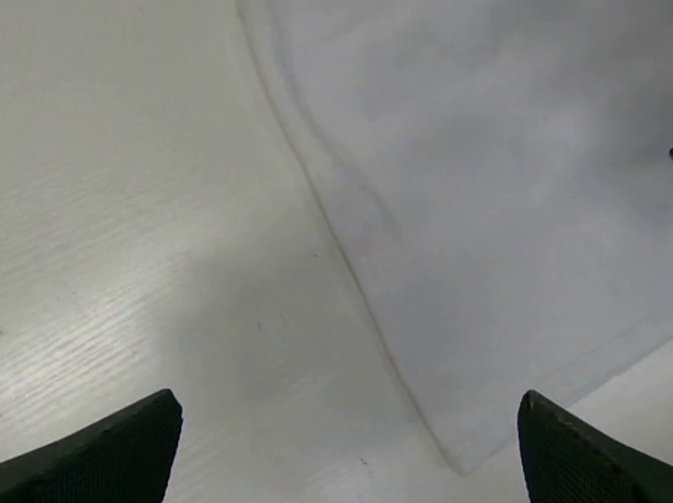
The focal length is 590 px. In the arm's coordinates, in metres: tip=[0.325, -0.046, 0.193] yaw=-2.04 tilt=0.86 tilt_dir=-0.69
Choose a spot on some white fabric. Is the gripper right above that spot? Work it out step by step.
White fabric: at (482, 120)
Spot straight below the gripper: (275, 346)
Error right in the picture ≈ 0.122 m
Error up in the picture ≈ 0.136 m
Picture right, in the arm's axes = (cos(yaw), sin(yaw)) = (cos(-2.04), sin(-2.04)) = (-0.452, -0.892)
Picture up, in the arm's axes = (-sin(yaw), cos(yaw)) = (0.892, -0.452)
Move = error right × picture right + error up × picture up = 0.122 × (-0.452, -0.892) + 0.136 × (0.892, -0.452) = (0.066, -0.170) m
Goal = tip + move = (0.325, -0.046) + (0.066, -0.170) = (0.391, -0.216) m
Distance to move = √(0.066² + (-0.170)²) = 0.182 m
Lined up (within 0.02 m)? 0.182 ≥ 0.02, so no
